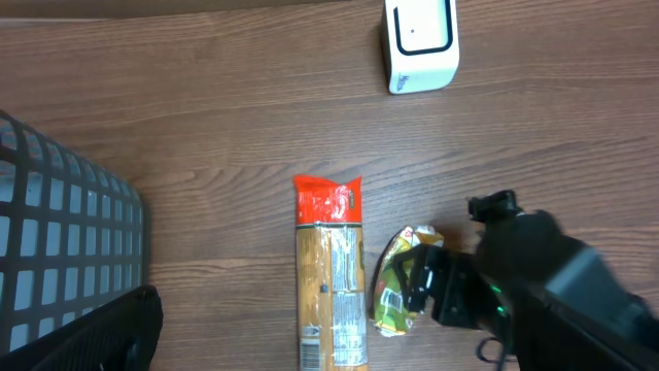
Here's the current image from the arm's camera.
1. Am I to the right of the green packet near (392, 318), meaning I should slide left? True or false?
false
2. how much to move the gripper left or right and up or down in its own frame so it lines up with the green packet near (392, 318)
2.8in right, 9.0in down.
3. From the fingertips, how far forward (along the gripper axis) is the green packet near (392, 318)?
8.0in forward.
